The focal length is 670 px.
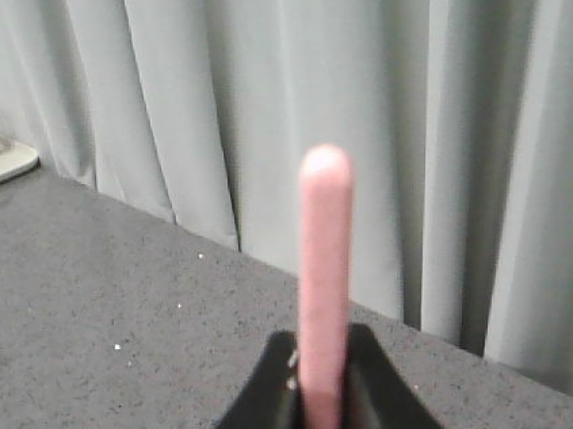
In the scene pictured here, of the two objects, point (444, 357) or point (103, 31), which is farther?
point (103, 31)

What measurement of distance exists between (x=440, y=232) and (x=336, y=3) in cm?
20.0

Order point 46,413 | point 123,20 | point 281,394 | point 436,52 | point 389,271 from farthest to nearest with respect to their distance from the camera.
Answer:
point 123,20 → point 389,271 → point 46,413 → point 436,52 → point 281,394

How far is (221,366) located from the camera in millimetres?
566

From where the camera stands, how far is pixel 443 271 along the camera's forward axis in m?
0.562

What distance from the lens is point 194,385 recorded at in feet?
1.803

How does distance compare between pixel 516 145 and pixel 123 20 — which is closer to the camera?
pixel 516 145

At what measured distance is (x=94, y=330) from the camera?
2.002ft

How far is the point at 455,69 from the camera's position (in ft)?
1.545

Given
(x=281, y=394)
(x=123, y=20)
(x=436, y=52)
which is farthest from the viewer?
(x=123, y=20)

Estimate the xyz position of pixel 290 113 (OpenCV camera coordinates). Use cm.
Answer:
(0.4, -8.7, 57.1)

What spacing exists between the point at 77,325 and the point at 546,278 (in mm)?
408

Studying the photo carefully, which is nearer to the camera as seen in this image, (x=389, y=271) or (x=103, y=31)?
(x=389, y=271)

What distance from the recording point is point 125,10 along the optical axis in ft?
2.121

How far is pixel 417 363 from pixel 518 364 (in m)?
0.088

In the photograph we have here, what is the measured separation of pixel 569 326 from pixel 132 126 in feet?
1.544

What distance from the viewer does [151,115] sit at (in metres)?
0.681

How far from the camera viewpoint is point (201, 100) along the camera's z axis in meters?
0.633

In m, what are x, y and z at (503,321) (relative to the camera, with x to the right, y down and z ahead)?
(0.180, 0.089, 0.552)

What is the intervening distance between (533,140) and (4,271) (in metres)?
0.525

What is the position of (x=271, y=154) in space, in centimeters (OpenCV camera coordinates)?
(-1.4, -5.6, 62.7)

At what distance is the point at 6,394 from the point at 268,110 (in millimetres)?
320

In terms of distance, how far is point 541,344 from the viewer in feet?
1.824
